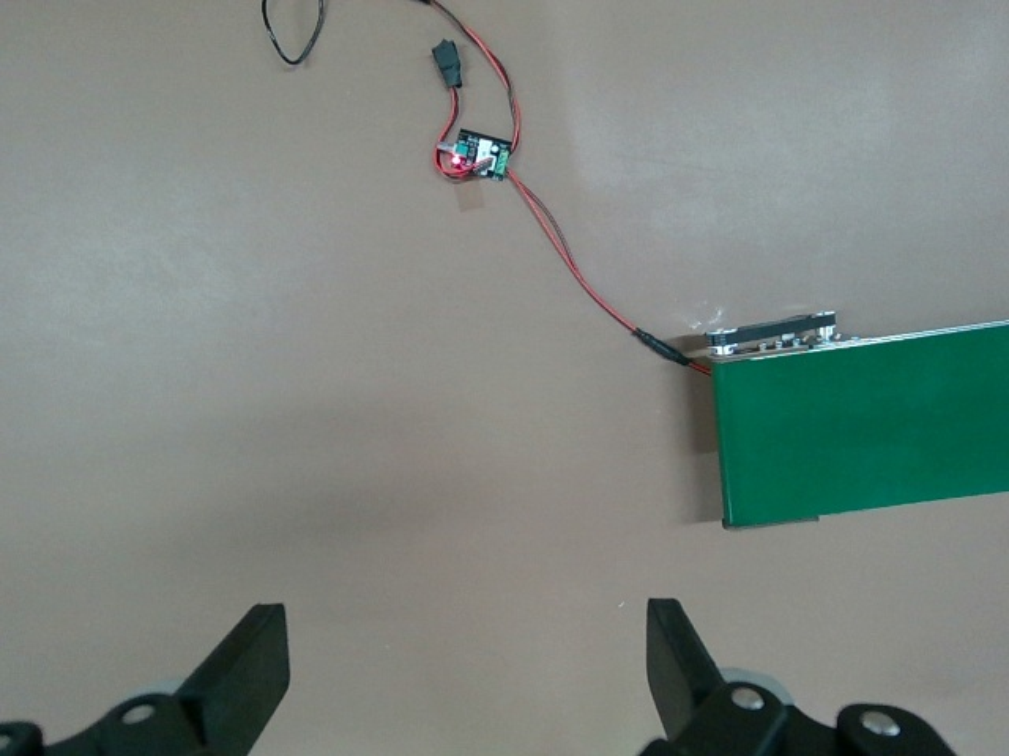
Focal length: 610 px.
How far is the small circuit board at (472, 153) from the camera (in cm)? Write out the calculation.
Physical size ≈ 4.8 cm
Endpoints: (454, 148), (506, 162)
Size in pixels = √((506 - 454)² + (162 - 148)²) = 54 px
Depth = focal length × physical size / size in pixels = 610 × 4.8 / 54 = 54.2 cm
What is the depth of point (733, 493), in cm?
53.7
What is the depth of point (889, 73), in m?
0.54
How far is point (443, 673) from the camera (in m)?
0.65
